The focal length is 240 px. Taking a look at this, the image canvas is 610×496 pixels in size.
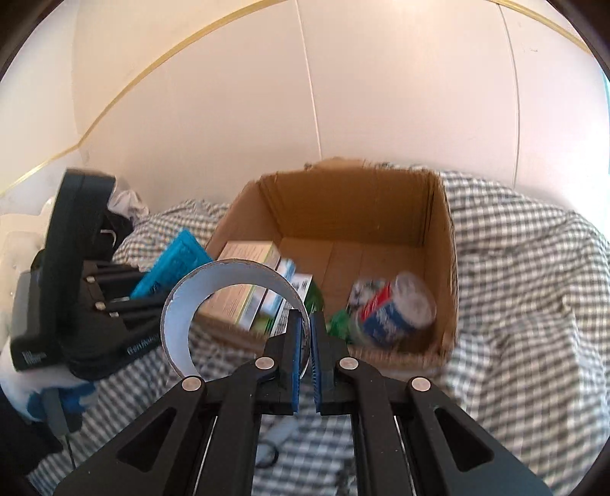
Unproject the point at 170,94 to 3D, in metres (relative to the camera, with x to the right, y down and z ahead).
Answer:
(-0.359, -0.430, 0.439)

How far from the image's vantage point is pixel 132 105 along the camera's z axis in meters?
0.488

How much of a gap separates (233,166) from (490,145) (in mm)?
554

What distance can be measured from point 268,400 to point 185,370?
0.267 feet

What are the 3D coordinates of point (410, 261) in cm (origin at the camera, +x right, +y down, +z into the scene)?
(16.6, 0.9, 34.5)

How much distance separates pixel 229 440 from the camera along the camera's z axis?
0.142ft

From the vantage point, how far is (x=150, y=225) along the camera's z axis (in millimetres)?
517

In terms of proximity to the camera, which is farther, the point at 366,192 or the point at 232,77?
the point at 232,77

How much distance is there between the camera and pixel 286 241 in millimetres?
438

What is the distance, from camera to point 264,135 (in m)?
0.446

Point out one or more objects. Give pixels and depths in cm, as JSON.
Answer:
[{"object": "tape roll", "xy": [228, 301], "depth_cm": 23.6}]

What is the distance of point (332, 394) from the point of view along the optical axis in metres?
0.067

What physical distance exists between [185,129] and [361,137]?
0.442 meters

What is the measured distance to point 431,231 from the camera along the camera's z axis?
286 millimetres

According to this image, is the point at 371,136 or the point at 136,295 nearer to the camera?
the point at 136,295

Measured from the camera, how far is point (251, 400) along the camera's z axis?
0.194 feet

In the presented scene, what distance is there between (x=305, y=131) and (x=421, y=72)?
9.98 inches

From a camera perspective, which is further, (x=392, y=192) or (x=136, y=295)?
(x=392, y=192)
